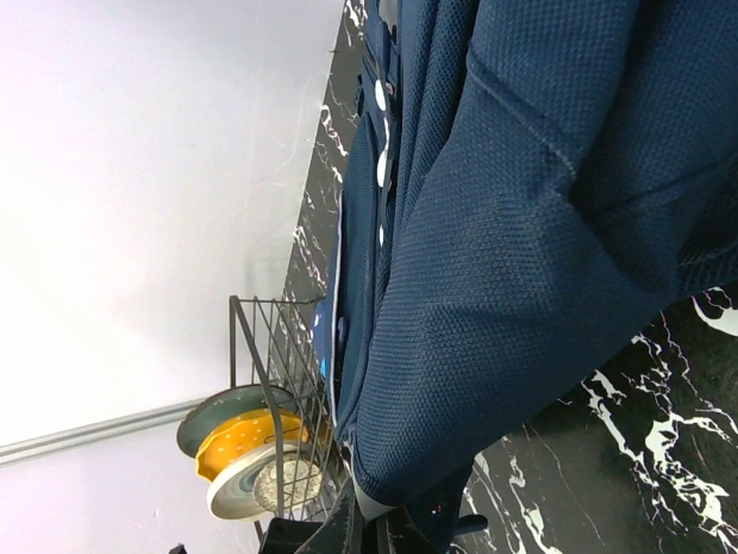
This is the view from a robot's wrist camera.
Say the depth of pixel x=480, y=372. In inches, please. ~3.5 in
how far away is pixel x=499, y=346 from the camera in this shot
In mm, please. ~87 mm
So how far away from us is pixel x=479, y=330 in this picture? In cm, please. ~8.9 cm
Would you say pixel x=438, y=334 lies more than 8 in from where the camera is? no
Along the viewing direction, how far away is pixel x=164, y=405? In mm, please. ~798 mm
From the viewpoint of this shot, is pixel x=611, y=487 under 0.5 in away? no
